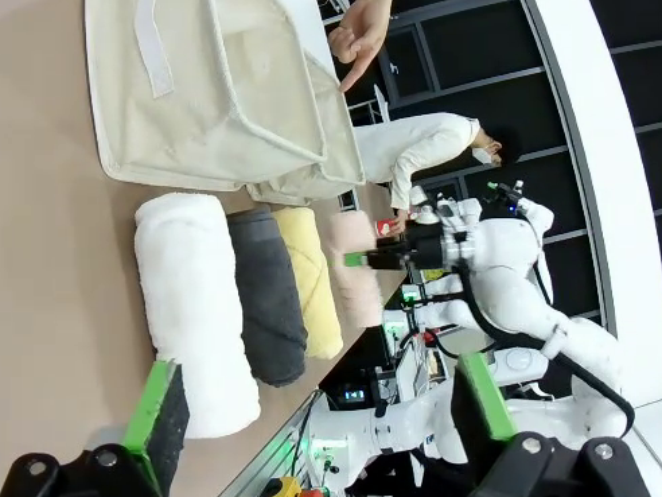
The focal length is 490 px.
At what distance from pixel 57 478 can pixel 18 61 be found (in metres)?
0.339

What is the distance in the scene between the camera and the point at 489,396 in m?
0.125

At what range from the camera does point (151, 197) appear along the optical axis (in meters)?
0.455

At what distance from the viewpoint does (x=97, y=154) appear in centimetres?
38.4

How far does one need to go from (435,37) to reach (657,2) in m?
2.080

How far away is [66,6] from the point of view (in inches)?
14.14

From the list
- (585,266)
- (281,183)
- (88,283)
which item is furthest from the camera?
(585,266)

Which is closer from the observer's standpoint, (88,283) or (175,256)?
(88,283)

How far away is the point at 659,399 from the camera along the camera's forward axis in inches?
137.88

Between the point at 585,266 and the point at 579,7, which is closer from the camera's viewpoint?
the point at 579,7

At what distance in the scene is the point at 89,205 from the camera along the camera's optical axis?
363 mm

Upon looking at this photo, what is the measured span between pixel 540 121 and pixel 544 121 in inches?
1.39

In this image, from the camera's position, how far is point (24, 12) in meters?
0.307

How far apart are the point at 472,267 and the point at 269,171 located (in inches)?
16.74

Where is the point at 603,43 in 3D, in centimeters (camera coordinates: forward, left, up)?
(334.4, -226.4, 165.9)

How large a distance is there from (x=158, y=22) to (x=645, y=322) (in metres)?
4.311

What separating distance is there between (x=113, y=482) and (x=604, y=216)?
414.8cm

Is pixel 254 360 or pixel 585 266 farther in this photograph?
pixel 585 266

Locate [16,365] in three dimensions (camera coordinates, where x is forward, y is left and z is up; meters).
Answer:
(0.260, 0.199, -0.076)

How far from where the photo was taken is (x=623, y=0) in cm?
324.0

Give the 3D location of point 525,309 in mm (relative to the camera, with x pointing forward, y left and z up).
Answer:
(750, -317, -100)

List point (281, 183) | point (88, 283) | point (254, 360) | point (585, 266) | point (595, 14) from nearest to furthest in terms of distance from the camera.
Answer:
point (88, 283) < point (254, 360) < point (281, 183) < point (595, 14) < point (585, 266)

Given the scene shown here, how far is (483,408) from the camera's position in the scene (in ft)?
0.397
